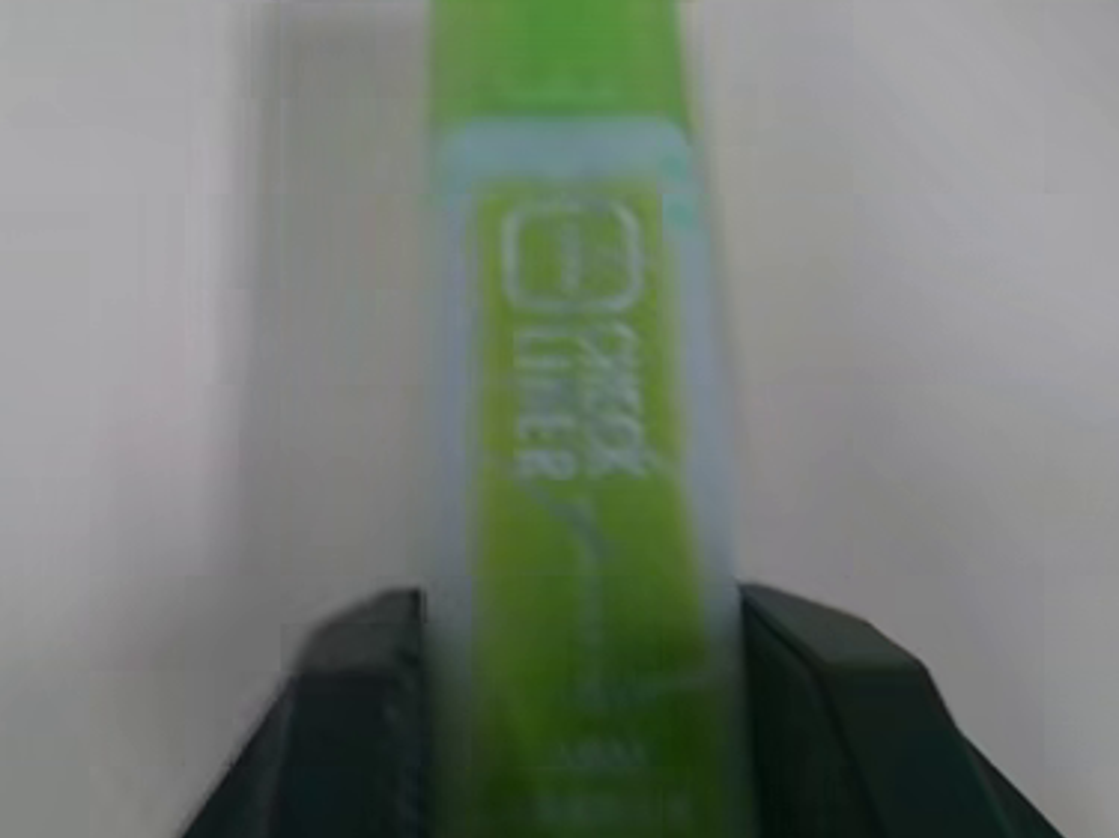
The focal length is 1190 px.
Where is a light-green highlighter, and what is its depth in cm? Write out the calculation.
Position in the image: (589, 410)
Edge pixels: (439, 447), (725, 440)
Apparent size = √((725 - 439)² + (447 - 440)²) = 286 px
True size ≈ 2.1 cm
Depth = focal length × true size / apparent size = 1190 × 2.1 / 286 = 8.7 cm
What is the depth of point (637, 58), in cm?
9.9
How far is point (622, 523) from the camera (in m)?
0.09
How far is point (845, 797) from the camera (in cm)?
6.7
